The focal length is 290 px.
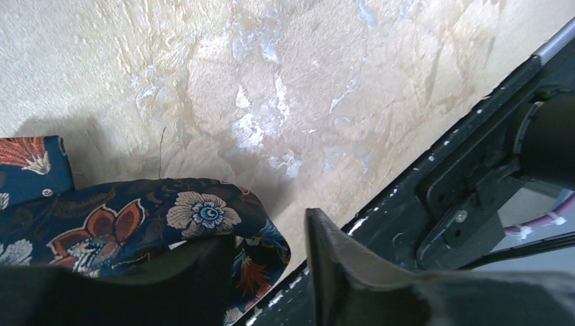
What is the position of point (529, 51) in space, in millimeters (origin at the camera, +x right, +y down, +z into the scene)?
(168, -81, 203)

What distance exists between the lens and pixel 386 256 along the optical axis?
0.20 meters

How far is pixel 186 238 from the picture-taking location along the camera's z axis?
0.10 meters

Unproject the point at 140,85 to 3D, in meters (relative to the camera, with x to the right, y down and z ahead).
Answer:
(-0.063, -0.034, 0.121)

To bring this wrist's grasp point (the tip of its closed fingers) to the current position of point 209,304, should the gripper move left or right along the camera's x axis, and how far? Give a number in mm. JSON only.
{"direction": "left", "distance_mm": 20}

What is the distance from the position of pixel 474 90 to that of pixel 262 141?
0.15 meters

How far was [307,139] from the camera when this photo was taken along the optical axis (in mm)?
158

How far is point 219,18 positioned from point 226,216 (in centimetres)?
8.3

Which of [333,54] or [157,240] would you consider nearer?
[157,240]

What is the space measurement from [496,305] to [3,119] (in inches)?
6.04

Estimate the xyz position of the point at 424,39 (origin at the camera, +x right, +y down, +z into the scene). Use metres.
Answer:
(0.076, -0.073, 0.166)

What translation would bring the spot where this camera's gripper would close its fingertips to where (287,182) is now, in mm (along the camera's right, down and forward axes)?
(5, -16, 14)

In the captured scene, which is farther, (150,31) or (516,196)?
(516,196)

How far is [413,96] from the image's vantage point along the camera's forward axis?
177 millimetres

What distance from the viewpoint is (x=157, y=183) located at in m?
0.11

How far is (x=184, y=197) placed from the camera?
10.2cm

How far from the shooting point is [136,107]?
0.12 m

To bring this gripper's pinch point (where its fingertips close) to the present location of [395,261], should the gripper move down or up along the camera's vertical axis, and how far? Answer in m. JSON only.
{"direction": "down", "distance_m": 0.044}

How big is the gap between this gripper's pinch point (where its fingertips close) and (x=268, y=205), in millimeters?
15

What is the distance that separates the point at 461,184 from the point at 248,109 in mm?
157

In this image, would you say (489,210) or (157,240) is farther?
(489,210)

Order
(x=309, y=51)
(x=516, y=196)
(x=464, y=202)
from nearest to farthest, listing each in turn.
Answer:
(x=309, y=51), (x=464, y=202), (x=516, y=196)

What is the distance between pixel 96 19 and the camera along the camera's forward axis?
10.8cm

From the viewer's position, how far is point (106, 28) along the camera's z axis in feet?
0.36

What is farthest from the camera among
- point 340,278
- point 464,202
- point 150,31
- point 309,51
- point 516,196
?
point 516,196

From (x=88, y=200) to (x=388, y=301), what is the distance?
98 mm
